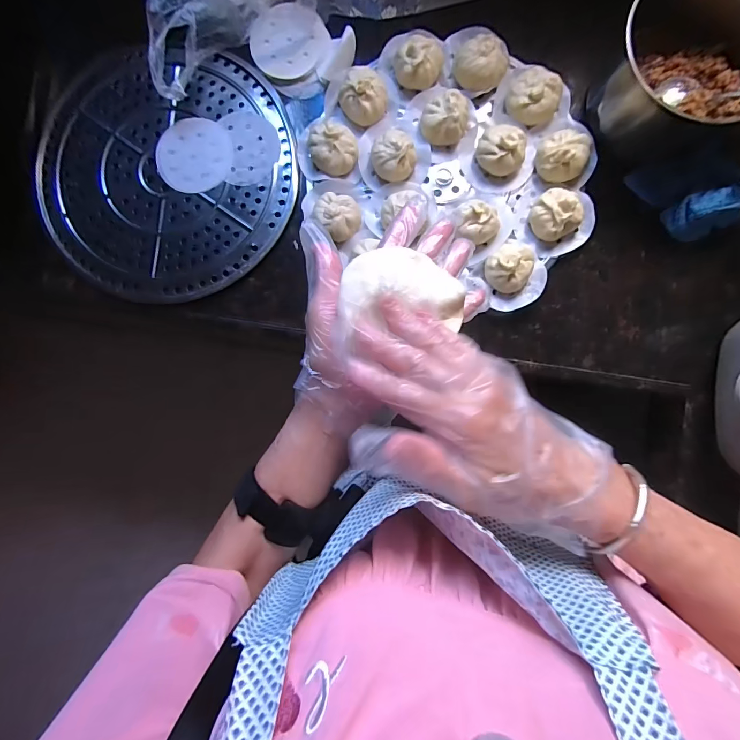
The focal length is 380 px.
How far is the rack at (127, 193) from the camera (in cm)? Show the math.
Edges: (34, 174), (299, 174)
Real size ≈ 36.0 cm
Apparent size = 299 − 34 = 265 px
Distance from the camera = focal length × real size ÷ apparent size = 380 × 36.0 ÷ 265 = 51.6 cm
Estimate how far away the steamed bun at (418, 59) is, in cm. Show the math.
Edges: (417, 34), (417, 92)
Real size ≈ 7.4 cm
Apparent size = 92 − 34 = 58 px
Distance from the camera = focal length × real size ÷ apparent size = 380 × 7.4 ÷ 58 = 48.5 cm
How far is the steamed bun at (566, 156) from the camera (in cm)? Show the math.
Edges: (535, 156), (590, 156)
Real size ≈ 6.9 cm
Apparent size = 590 − 535 = 55 px
Distance from the camera = focal length × real size ÷ apparent size = 380 × 6.9 ÷ 55 = 47.7 cm
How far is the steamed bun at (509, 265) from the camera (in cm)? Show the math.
Edges: (510, 240), (510, 295)
Real size ≈ 6.8 cm
Apparent size = 295 − 240 = 55 px
Distance from the camera = focal length × real size ÷ apparent size = 380 × 6.8 ÷ 55 = 47.0 cm
